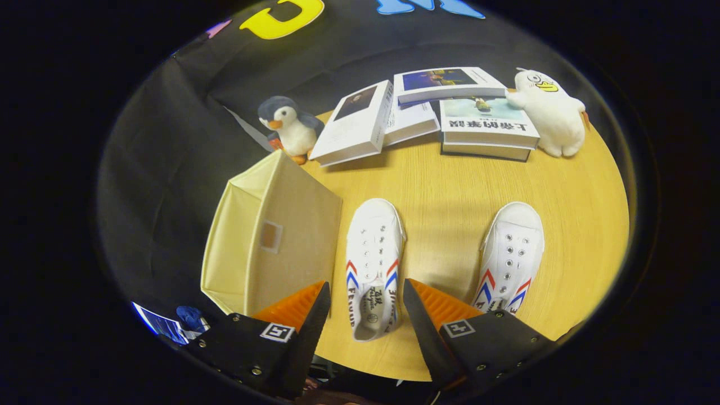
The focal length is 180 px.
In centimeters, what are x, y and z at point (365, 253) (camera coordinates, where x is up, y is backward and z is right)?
(-6.8, -24.5, 0.0)

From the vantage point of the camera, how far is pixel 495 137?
218 mm

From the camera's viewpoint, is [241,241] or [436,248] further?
[241,241]

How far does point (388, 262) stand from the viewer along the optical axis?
225mm

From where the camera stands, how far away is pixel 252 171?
0.274m

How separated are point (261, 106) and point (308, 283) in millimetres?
460

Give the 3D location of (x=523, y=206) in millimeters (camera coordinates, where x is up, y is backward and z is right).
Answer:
(6, -182, 215)

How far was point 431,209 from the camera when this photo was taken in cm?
28.6

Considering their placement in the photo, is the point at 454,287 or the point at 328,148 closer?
the point at 454,287

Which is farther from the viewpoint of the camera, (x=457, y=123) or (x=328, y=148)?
(x=328, y=148)

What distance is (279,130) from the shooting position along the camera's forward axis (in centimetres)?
39.6

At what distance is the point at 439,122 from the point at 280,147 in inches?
17.36

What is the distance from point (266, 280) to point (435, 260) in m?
0.229

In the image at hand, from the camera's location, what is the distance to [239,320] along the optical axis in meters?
0.060

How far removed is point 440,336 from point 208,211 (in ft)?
3.445

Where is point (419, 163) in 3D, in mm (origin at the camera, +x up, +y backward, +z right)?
(102, -333, 103)

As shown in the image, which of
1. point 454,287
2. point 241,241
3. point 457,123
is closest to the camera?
point 454,287

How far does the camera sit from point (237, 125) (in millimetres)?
772

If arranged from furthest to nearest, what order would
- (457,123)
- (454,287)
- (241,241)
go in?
(241,241)
(457,123)
(454,287)

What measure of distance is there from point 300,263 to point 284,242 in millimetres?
45

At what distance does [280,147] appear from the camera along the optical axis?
0.484 m

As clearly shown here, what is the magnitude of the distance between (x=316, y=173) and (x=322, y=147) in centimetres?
10.5

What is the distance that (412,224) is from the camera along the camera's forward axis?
290mm
